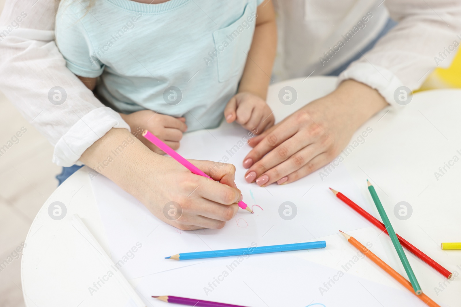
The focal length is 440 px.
A grasp on the green colored pencil at (394, 240) requires a jaw opening of about 6 mm.
A grasp on the red colored pencil at (400, 238) requires a jaw opening of about 8 mm.
A grasp on the blue colored pencil at (248, 250) requires a jaw opening of about 7 mm.
